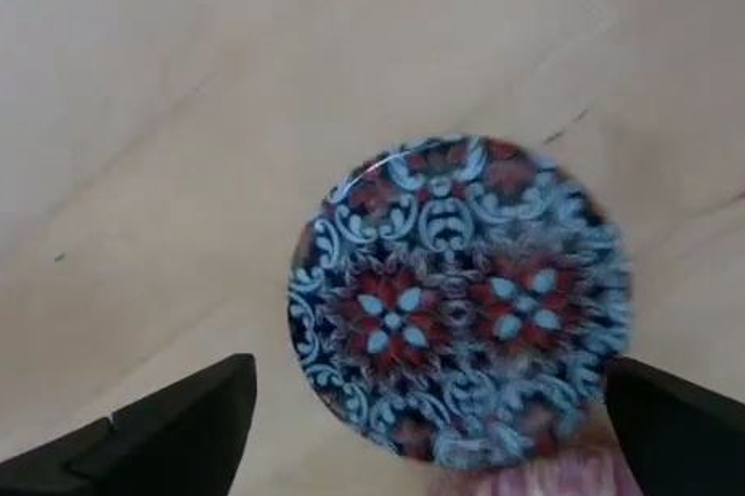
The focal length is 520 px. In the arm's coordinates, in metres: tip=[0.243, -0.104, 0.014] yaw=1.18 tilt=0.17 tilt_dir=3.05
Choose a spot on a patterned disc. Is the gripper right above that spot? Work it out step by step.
Patterned disc: at (460, 302)
Spot straight below the gripper: (428, 378)
Offset right in the picture ≈ 0.004 m
Offset up in the picture ≈ 0.019 m
Picture right, in the arm's axes = (cos(yaw), sin(yaw)) = (cos(1.18), sin(1.18)) = (0.381, 0.925)
Picture up, in the arm's axes = (-sin(yaw), cos(yaw)) = (-0.925, 0.381)
Move = offset right × picture right + offset up × picture up = 0.004 × (0.381, 0.925) + 0.019 × (-0.925, 0.381) = (-0.016, 0.011) m
Target = tip + move = (0.243, -0.104) + (-0.016, 0.011) = (0.227, -0.093) m
Length of the move = √((-0.016)² + 0.011²) = 0.019 m
Lined up (within 0.02 m)? 0.019 < 0.02, so yes
